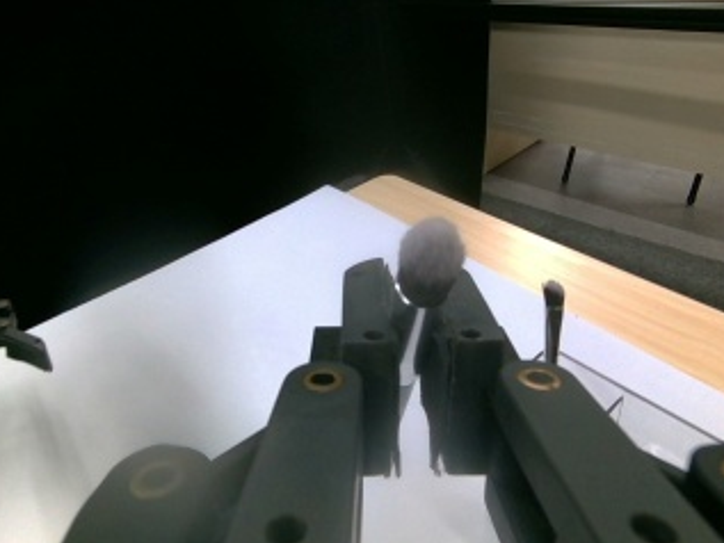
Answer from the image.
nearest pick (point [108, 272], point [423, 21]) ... point [108, 272]
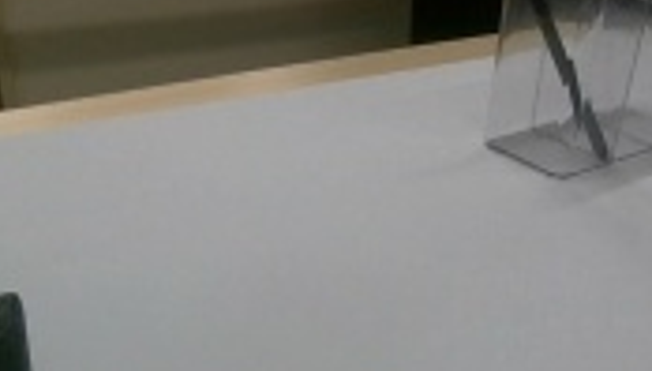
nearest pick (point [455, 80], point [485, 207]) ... point [485, 207]
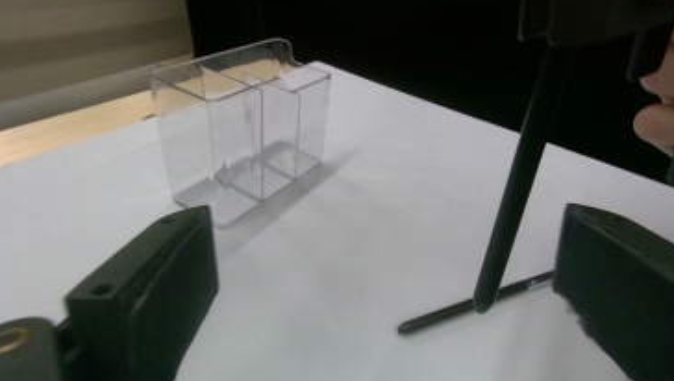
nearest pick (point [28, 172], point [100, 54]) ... point [28, 172]
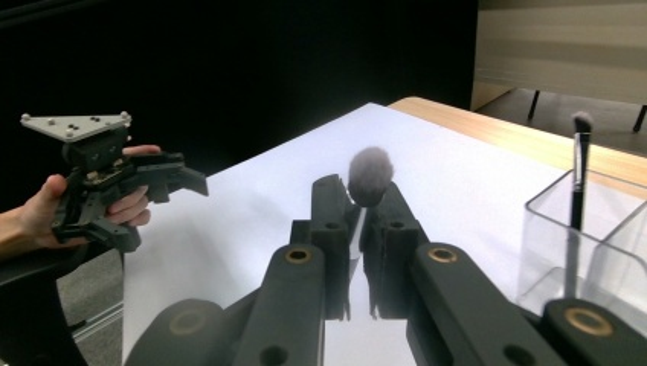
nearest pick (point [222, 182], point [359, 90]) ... point [222, 182]
